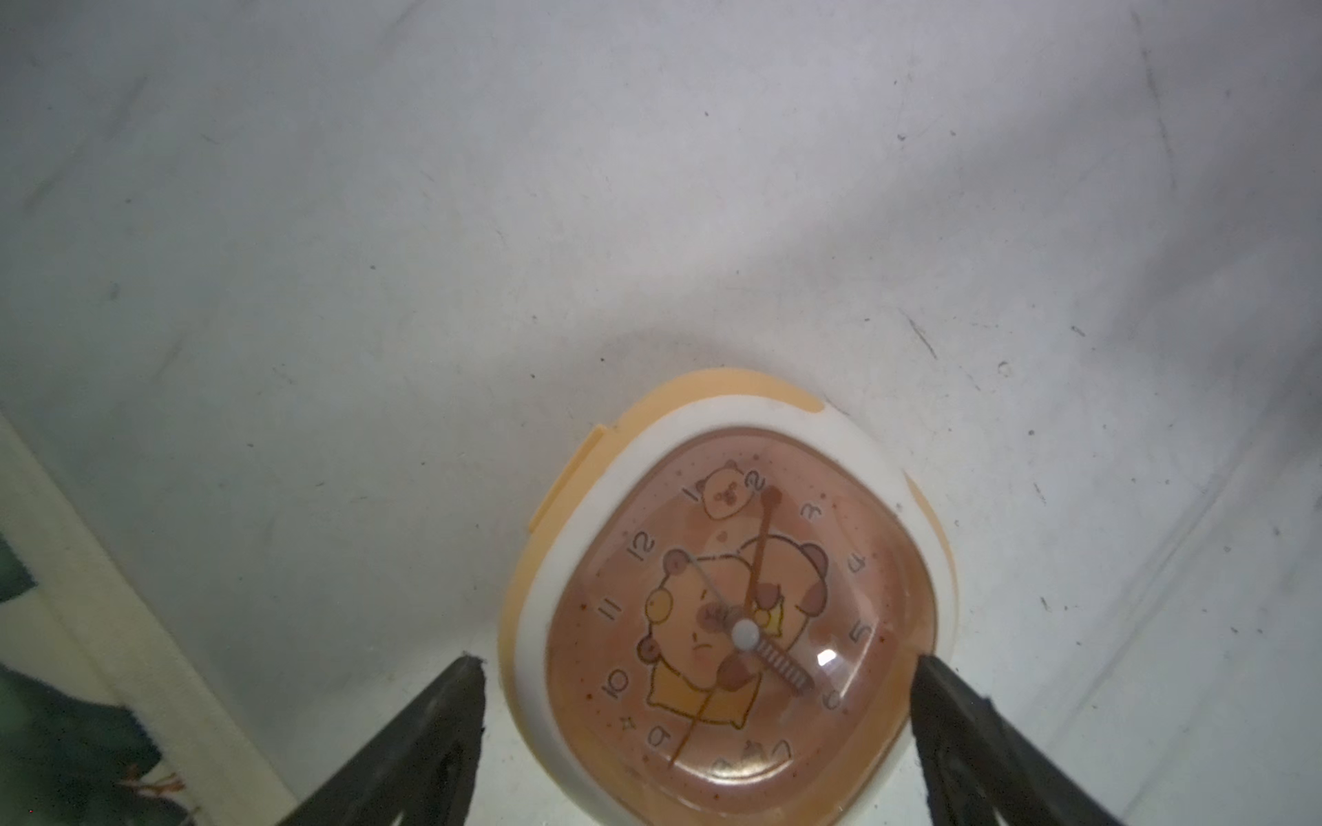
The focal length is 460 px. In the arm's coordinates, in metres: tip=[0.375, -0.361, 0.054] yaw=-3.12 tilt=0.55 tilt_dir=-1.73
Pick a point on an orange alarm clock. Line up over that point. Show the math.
Orange alarm clock: at (730, 608)
Spot straight below the gripper: (683, 671)
Error right in the image ~ 0.010 m
Error up in the image ~ 0.013 m
Image right, in the arm's axes = (cos(yaw), sin(yaw)) = (cos(-3.12), sin(-3.12)) = (-1.000, -0.022)
Image up, in the arm's axes = (-sin(yaw), cos(yaw)) = (0.022, -1.000)
Move = error right * image right + error up * image up = 0.010 * (-1.000, -0.022) + 0.013 * (0.022, -1.000) = (-0.010, -0.013) m
Target = tip + move = (0.375, -0.361) + (-0.010, -0.013) = (0.365, -0.374) m
Distance to move = sqrt((-0.010)**2 + (-0.013)**2) = 0.016 m
Lined up to begin with (within 0.02 m)? 0.016 < 0.02, so yes
